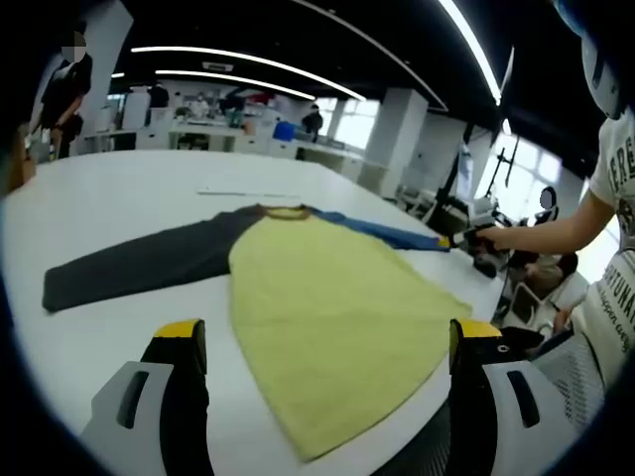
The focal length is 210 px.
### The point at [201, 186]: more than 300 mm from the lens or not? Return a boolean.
True

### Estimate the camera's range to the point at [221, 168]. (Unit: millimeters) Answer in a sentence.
The distance from the camera to the point at [221, 168] is 675 mm.

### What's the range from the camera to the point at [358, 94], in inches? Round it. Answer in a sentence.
In camera coordinates, the point at [358, 94] has a depth of 174 in.

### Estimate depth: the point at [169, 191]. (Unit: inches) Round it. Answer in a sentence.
The point at [169, 191] is at a depth of 16 in.

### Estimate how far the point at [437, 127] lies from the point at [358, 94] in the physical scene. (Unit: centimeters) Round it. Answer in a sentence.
The distance from the point at [358, 94] to the point at [437, 127] is 211 cm.

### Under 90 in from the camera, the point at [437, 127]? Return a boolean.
False

